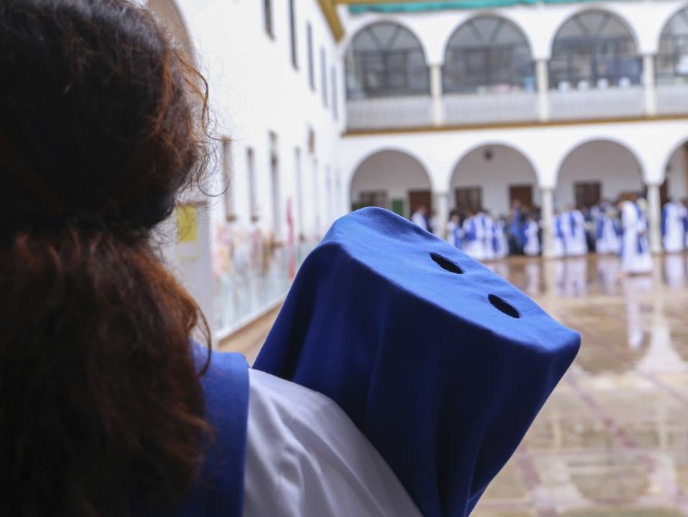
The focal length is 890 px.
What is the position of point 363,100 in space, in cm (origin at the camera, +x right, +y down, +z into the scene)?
(57, -466, 2621)

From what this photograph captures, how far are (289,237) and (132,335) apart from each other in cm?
1392

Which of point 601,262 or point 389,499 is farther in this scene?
point 601,262

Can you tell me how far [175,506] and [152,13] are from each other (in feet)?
1.82

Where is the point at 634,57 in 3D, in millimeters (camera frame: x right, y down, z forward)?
(8525, -5903, 25644)

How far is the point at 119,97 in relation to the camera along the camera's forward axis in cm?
93

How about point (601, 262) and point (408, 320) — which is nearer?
point (408, 320)

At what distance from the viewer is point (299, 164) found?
16347mm

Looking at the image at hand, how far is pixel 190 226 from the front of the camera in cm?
141

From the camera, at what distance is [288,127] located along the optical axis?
14785 millimetres

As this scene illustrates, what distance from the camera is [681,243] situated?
2598 centimetres

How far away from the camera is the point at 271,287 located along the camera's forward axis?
13201mm

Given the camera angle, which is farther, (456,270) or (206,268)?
(206,268)

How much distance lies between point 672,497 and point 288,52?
1227cm

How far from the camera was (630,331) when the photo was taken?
9.40m

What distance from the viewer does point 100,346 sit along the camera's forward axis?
879 millimetres

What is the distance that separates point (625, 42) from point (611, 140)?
117 inches

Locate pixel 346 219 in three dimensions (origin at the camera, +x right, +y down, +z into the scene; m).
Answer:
(0.00, -0.05, 1.23)

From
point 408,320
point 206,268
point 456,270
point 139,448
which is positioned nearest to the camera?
point 139,448

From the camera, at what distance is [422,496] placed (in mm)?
1083

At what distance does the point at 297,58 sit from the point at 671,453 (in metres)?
12.8

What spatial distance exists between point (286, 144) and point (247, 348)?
5.80 m

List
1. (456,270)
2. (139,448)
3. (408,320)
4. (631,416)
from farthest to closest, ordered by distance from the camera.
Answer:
(631,416)
(456,270)
(408,320)
(139,448)
